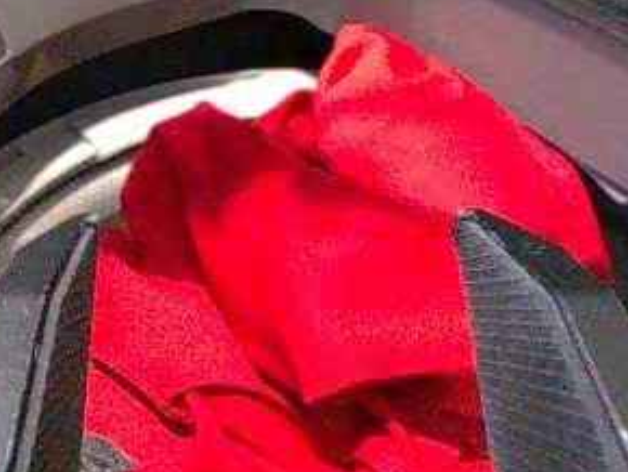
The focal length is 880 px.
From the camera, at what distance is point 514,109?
43.5 centimetres

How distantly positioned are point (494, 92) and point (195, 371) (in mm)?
213

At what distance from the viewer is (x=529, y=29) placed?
1.352 ft

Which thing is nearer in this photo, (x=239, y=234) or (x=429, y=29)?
(x=239, y=234)

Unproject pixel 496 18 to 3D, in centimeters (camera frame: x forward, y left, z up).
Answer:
(42.2, -8.6, 10.4)

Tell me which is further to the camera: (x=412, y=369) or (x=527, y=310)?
(x=412, y=369)

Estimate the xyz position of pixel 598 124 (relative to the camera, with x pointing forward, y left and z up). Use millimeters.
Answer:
(403, -124, 50)

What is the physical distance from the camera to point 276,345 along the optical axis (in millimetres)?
311

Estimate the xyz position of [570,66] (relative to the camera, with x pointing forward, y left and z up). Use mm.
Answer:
(404, -113, 77)

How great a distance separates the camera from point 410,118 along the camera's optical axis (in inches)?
15.32

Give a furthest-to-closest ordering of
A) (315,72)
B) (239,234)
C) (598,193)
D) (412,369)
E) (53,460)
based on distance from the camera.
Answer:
(315,72), (598,193), (239,234), (412,369), (53,460)

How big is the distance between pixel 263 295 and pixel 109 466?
0.11 m

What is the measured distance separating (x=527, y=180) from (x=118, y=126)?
0.750 feet

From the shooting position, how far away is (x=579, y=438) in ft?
0.27

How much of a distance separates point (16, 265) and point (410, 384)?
0.23 meters

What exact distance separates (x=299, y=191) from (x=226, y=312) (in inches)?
2.13

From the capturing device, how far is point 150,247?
1.230 ft

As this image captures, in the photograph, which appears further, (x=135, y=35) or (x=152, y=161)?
(x=135, y=35)

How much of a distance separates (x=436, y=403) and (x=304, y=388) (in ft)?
0.17

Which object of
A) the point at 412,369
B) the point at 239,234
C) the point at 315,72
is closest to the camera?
the point at 412,369

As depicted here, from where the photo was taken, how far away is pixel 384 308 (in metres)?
0.29

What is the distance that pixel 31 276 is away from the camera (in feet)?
0.30

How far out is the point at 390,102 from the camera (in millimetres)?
395
